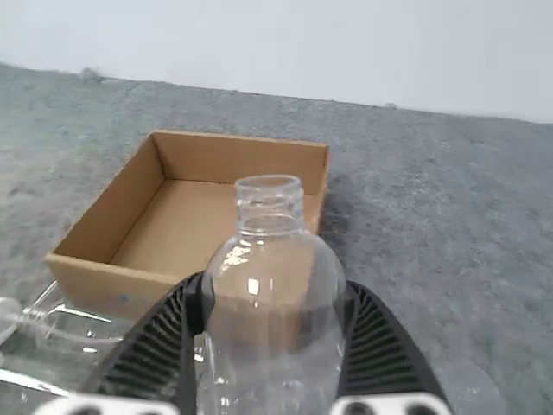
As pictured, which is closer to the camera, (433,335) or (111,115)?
(433,335)

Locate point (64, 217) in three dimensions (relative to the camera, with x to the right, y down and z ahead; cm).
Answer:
(-19.2, 0.8, 34.0)

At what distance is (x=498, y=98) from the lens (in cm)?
42.3

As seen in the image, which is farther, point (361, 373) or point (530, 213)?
point (530, 213)

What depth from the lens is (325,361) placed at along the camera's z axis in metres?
0.11

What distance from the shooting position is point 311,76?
46.7 cm

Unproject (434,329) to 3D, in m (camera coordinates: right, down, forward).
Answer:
(0.095, 0.077, 0.250)

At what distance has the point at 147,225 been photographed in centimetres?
32.8

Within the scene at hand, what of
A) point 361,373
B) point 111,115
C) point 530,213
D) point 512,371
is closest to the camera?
point 361,373

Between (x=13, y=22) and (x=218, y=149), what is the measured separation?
1.407ft

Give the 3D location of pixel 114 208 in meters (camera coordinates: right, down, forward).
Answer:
(-0.133, 0.000, 0.305)

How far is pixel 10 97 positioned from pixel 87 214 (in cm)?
36.3

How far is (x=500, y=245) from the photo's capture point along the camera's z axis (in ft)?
0.98

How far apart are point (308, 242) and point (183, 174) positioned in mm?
272

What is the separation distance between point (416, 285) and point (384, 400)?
0.705 ft

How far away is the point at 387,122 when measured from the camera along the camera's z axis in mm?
436

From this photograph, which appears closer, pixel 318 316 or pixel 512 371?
pixel 318 316

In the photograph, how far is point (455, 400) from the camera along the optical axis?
21.9 centimetres

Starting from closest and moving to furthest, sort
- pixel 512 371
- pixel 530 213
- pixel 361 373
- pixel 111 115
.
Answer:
pixel 361 373, pixel 512 371, pixel 530 213, pixel 111 115

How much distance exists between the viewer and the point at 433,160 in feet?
1.25

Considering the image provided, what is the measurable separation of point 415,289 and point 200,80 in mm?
387

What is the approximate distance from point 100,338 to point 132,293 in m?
0.04

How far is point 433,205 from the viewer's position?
1.093ft
